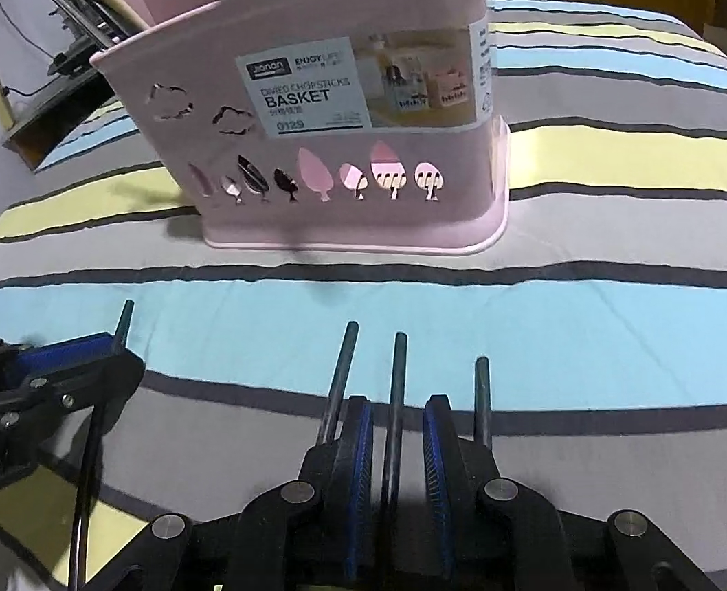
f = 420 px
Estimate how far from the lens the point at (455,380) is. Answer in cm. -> Maybe 12.6 centimetres.
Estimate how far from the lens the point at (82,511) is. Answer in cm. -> Maybe 13.0 centimetres.
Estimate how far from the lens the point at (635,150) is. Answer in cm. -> Maybe 16.5 centimetres.
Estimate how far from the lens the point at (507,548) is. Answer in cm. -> Maybe 6.3 centimetres.
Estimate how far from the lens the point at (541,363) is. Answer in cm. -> Maybe 12.1 centimetres.
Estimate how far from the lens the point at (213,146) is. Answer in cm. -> Maybe 15.1 centimetres.
